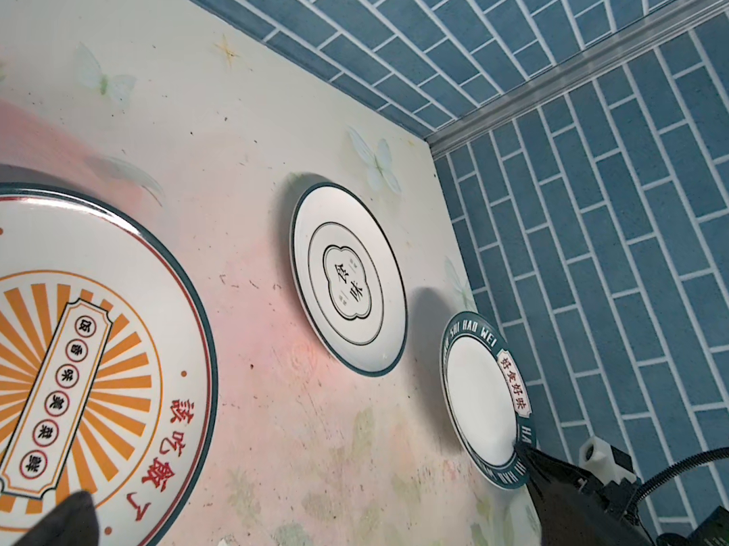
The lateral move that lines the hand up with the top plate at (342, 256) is 2.9cm right.
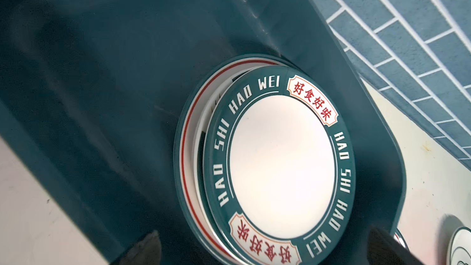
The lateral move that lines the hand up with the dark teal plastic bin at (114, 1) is 13.1cm left.
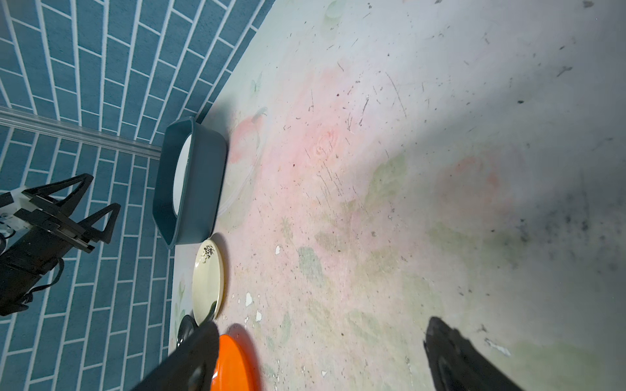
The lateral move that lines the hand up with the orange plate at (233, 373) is 12.3cm left.
